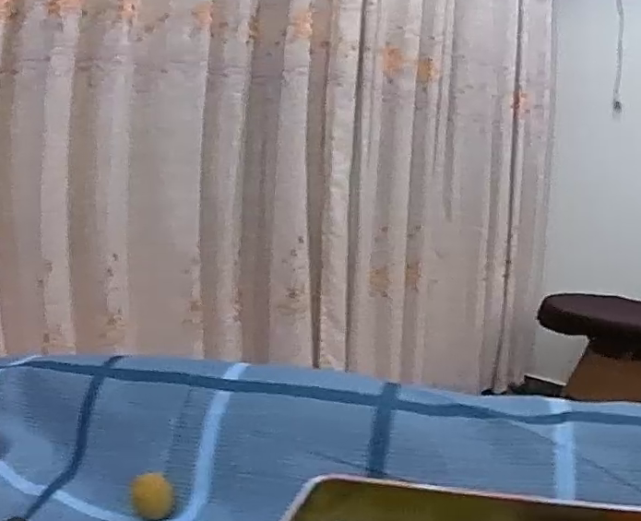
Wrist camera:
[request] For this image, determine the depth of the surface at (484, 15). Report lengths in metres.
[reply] Somewhere near 1.987 metres.
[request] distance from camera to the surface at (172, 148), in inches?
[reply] Estimated at 49.3 inches.
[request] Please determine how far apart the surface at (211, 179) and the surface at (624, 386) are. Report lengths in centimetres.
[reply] I'd say 154.9 centimetres.
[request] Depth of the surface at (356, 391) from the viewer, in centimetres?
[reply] Around 33.9 centimetres.
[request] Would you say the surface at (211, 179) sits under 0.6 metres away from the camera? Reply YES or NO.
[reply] NO
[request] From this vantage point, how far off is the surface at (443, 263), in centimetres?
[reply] About 202.9 centimetres from the camera.
